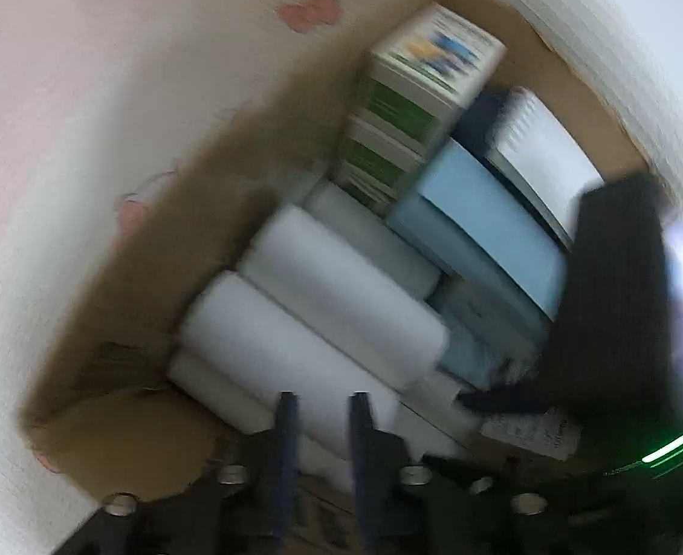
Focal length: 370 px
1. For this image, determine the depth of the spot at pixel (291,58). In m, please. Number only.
0.283
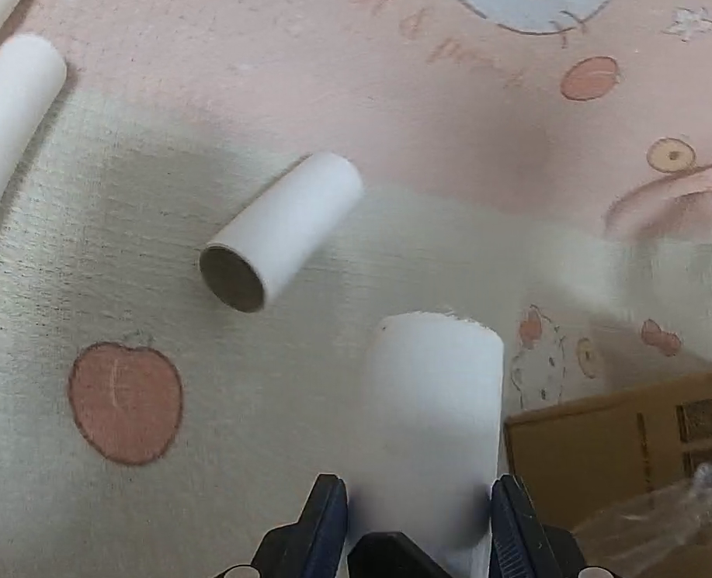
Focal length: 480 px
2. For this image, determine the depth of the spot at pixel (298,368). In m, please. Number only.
0.247
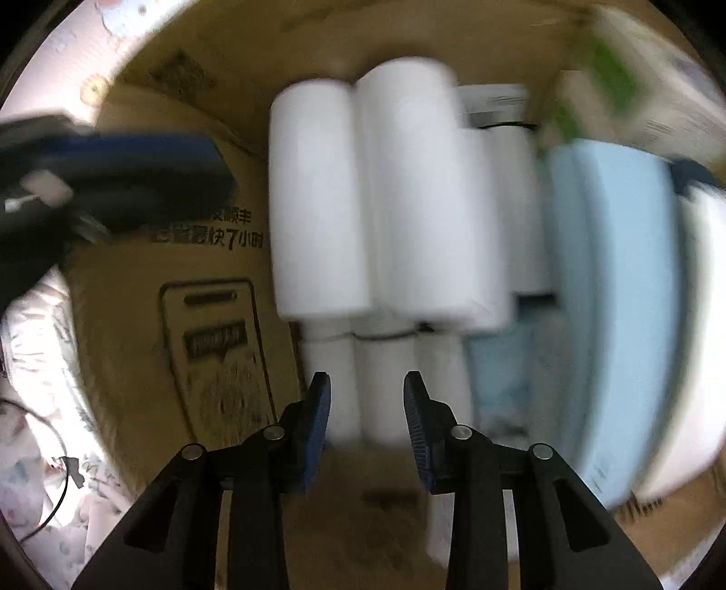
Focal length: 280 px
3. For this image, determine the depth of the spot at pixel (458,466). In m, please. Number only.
0.066
